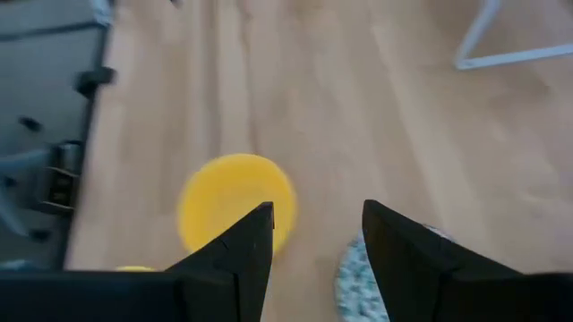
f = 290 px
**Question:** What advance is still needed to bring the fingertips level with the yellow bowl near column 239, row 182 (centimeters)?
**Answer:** 20.4 cm

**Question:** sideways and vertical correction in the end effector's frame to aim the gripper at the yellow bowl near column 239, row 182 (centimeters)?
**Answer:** 6.6 cm to the left, then 8.0 cm down

